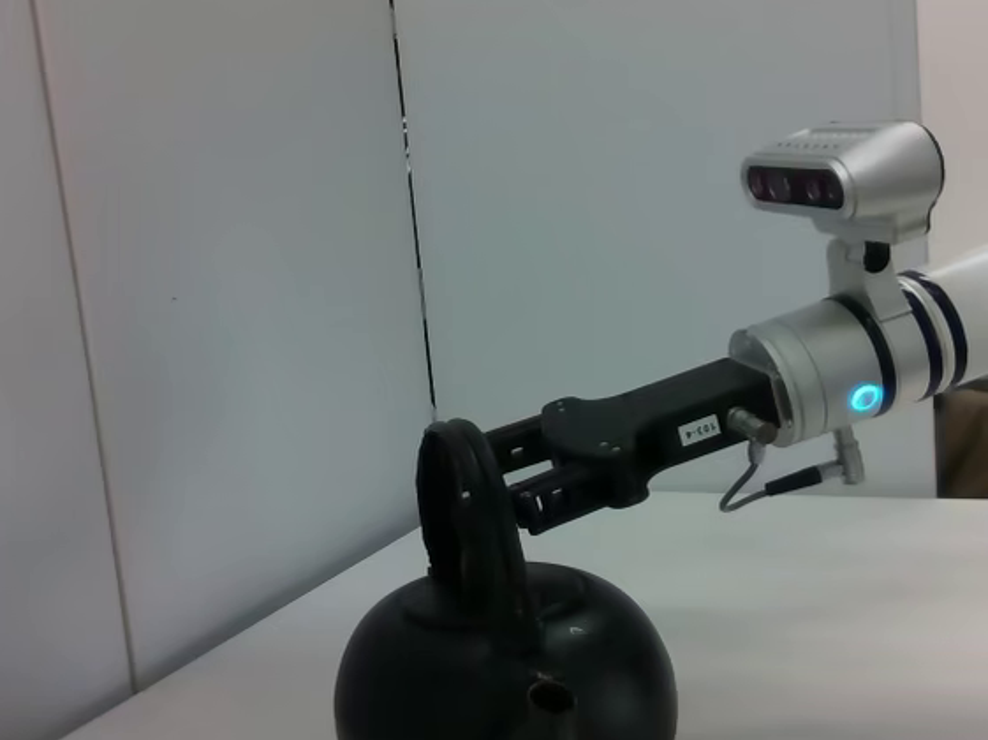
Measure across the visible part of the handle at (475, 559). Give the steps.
Physical size: about 7.8 cm
Edge pixels: (446, 421), (491, 635)
Apparent size = sqrt((491 - 446)^2 + (635 - 421)^2) = 219 px
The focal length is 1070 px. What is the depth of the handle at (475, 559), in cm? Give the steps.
Distance from the camera = focal length * physical size / apparent size = 1070 * 7.8 / 219 = 38.1 cm
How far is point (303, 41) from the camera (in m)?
0.788
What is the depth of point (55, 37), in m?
0.583
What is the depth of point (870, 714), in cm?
47.1
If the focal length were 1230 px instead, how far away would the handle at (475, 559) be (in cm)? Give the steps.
Distance from the camera = focal length * physical size / apparent size = 1230 * 7.8 / 219 = 43.8 cm
